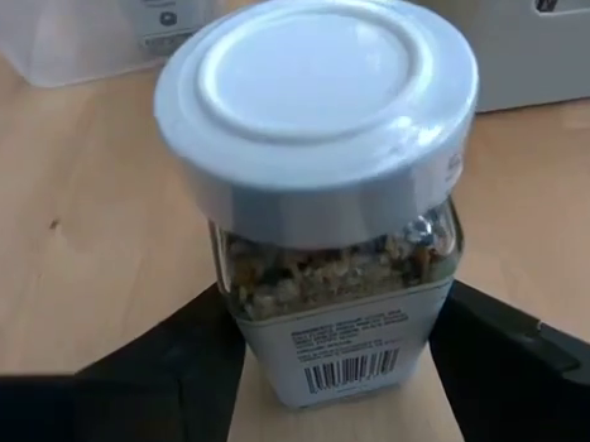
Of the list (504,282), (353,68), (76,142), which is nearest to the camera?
(353,68)

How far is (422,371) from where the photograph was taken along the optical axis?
135 millimetres

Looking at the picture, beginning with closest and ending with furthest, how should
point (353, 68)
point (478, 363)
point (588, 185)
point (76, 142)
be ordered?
1. point (353, 68)
2. point (478, 363)
3. point (588, 185)
4. point (76, 142)

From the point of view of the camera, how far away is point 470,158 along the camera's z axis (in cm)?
18.3

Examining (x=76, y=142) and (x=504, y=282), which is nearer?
(x=504, y=282)

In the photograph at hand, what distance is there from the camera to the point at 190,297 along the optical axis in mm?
157

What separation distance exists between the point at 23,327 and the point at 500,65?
0.716 feet

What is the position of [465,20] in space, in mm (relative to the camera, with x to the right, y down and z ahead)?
(64, -75, 154)

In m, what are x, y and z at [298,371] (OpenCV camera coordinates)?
(0.001, 0.036, 0.097)

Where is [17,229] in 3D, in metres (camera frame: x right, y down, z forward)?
(-0.124, 0.004, 0.183)

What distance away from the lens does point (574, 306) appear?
0.143 metres

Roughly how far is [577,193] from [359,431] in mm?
130

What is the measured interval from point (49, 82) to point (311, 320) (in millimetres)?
237

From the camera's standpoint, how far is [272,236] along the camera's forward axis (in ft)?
0.189

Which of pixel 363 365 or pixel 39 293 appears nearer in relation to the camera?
pixel 363 365

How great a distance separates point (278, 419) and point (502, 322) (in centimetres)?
8.3

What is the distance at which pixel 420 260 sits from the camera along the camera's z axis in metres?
0.070

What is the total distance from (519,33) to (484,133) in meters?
0.045

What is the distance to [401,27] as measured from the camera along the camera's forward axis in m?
0.061

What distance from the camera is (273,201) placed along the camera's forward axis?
51mm

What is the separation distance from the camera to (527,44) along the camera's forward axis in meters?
0.164

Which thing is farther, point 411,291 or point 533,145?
point 533,145

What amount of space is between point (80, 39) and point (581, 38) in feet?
0.785
